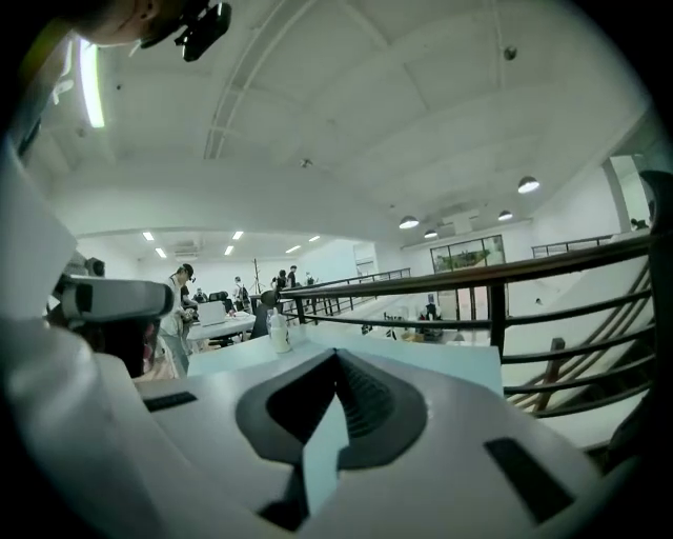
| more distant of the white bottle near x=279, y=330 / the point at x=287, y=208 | point at x=287, y=208 |
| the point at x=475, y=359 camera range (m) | 0.4 |
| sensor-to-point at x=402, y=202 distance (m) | 4.9 |
